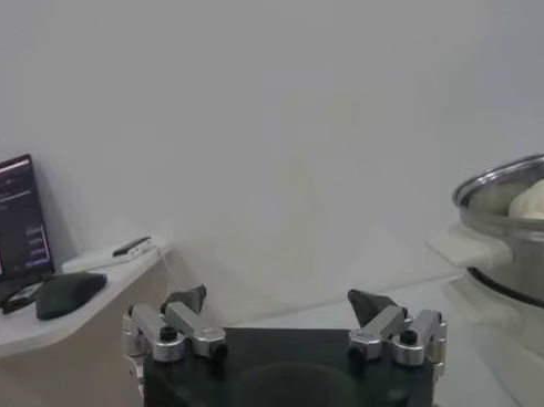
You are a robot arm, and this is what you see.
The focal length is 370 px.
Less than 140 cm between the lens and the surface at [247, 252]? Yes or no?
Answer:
yes
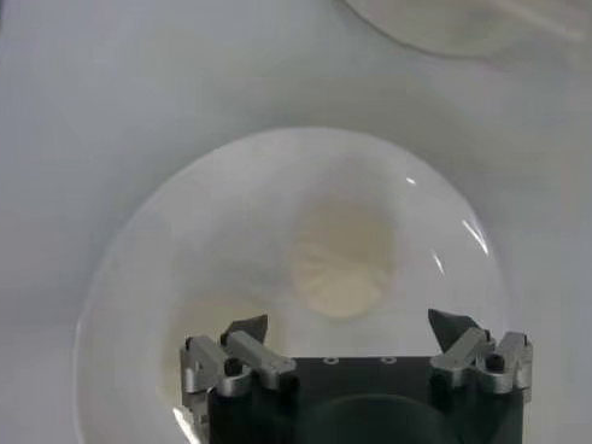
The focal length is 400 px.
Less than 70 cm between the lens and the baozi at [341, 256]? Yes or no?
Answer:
yes
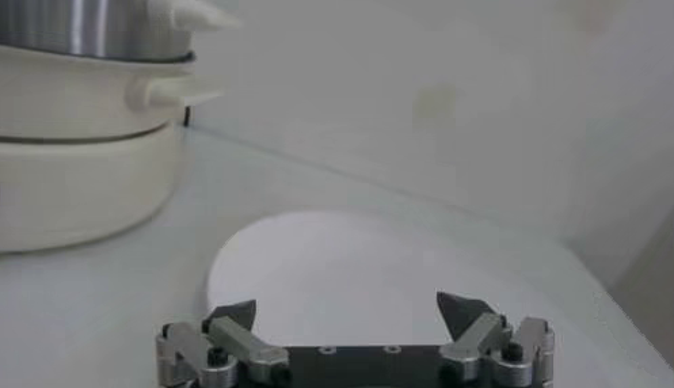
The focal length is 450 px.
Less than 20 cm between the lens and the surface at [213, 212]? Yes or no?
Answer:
no
